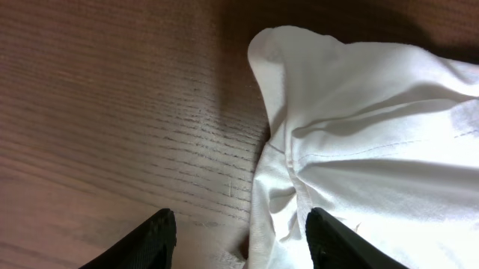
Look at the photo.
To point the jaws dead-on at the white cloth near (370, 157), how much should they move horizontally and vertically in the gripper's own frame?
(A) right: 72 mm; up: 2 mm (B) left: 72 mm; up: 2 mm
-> A
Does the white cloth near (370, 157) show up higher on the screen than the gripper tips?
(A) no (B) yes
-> B
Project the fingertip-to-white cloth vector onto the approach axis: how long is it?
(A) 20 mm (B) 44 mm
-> B
